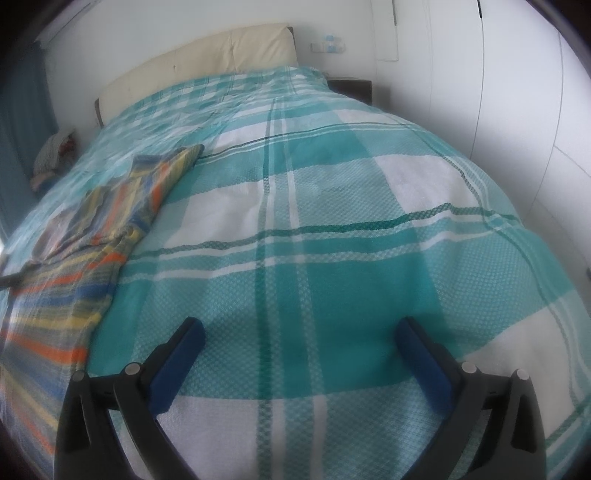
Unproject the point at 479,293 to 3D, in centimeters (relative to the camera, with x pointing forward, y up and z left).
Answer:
(9.5, -2.2, -10.0)

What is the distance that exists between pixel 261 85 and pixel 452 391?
129.7cm

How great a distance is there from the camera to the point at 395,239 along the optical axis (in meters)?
0.130

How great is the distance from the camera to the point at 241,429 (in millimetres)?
70

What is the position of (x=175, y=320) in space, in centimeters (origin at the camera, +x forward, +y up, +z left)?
(10.7, -3.6, 6.7)

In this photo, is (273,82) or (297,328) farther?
(273,82)

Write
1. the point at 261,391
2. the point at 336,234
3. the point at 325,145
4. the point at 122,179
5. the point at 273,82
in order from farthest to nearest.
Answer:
the point at 273,82 > the point at 122,179 > the point at 325,145 > the point at 336,234 > the point at 261,391

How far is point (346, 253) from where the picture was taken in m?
0.127

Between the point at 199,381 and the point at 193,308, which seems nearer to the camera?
the point at 199,381

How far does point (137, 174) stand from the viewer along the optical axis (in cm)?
26.0

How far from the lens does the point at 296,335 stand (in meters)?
0.098

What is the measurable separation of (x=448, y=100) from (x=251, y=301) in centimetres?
125.6

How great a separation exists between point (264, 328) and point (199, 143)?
32.1cm

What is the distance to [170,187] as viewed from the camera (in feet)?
0.700

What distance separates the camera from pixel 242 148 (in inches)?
9.86

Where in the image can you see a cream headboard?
(222, 52)

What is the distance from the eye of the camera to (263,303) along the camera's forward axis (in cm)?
11.1

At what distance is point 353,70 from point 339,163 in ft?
5.893
